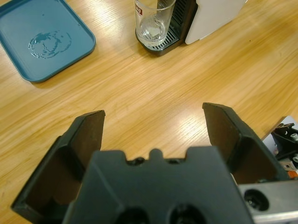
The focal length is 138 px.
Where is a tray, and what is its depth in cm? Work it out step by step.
Location: (28, 51)
Endpoints: (7, 53), (74, 12)
Span in pixels = √((74 − 7)² + (53 − 12)²) = 79 px
Real span ≈ 17.2 cm
Depth = focal length × real span ÷ span in pixels = 138 × 17.2 ÷ 79 = 30.0 cm
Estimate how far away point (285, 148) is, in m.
0.276
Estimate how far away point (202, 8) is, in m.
0.240
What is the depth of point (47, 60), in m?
0.291
